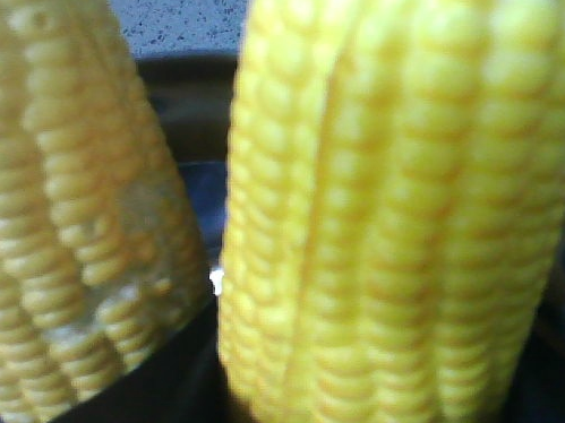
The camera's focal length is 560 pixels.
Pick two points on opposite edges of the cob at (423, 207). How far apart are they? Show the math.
Real size ≈ 4.3 cm
Endpoints: (229, 195), (564, 217)
Size in pixels = √((564 - 229)² + (217 - 195)²) = 336 px
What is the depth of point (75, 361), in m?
0.090
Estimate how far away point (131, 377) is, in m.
0.078
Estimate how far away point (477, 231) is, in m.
0.066
